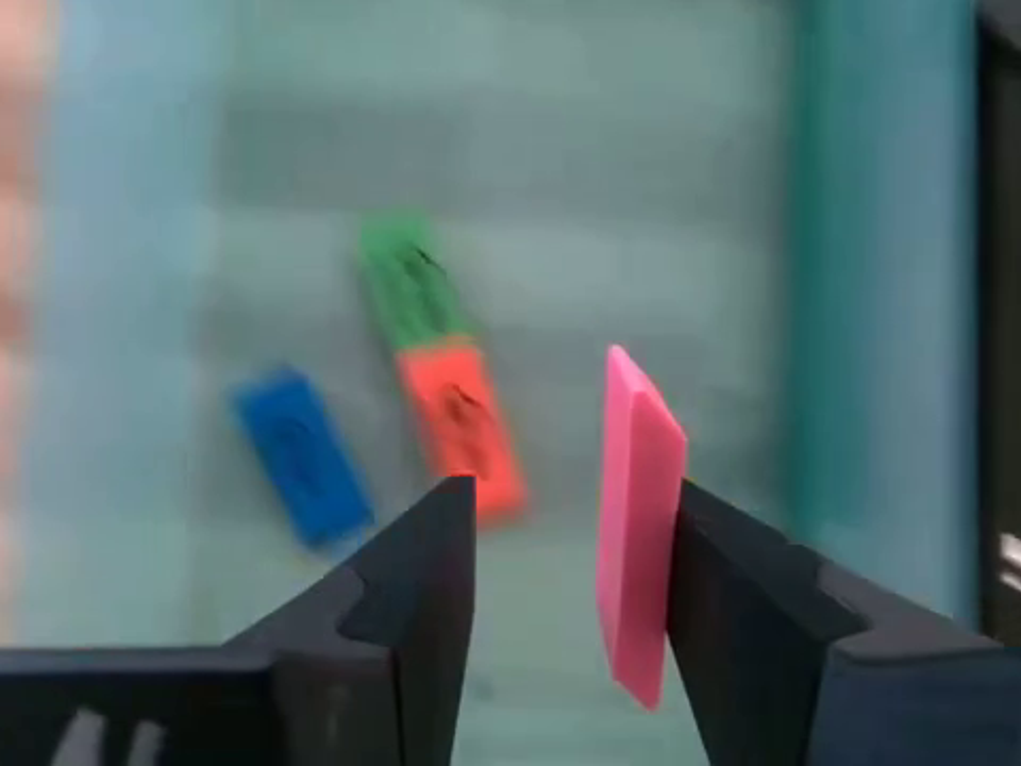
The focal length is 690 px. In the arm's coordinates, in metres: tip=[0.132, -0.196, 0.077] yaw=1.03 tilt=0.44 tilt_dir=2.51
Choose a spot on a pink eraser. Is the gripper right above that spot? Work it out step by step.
Pink eraser: pixel (639, 522)
Going straight down, the gripper lands at: (575, 502)
Offset right in the picture ≈ 0.006 m
Offset up in the picture ≈ -0.001 m
Picture right, in the arm's axes = (cos(yaw), sin(yaw)) = (cos(1.03), sin(1.03)) = (0.515, 0.857)
Picture up, in the arm's axes = (-sin(yaw), cos(yaw)) = (-0.857, 0.515)
Move = offset right * picture right + offset up * picture up = 0.006 * (0.515, 0.857) + (-0.001) * (-0.857, 0.515) = (0.004, 0.005) m
Goal = tip + move = (0.132, -0.196) + (0.004, 0.005) = (0.136, -0.191) m
Distance to move = sqrt(0.004^2 + 0.005^2) = 0.006 m
Lined up (within 0.02 m)? 0.006 < 0.02, so yes
